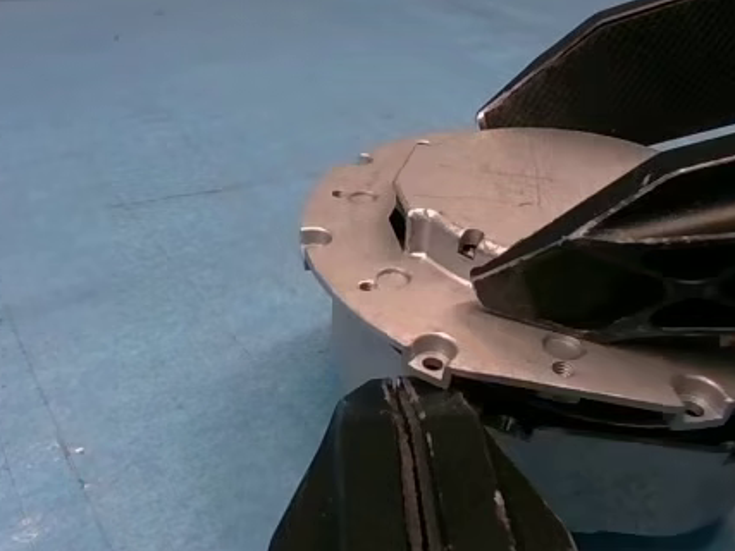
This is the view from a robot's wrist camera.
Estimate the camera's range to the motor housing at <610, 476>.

4.1 in

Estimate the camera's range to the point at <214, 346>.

6.2 in

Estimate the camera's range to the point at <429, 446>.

2.9 in

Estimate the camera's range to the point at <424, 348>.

3.8 in

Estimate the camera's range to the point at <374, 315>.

3.9 in

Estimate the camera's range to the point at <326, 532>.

2.6 in

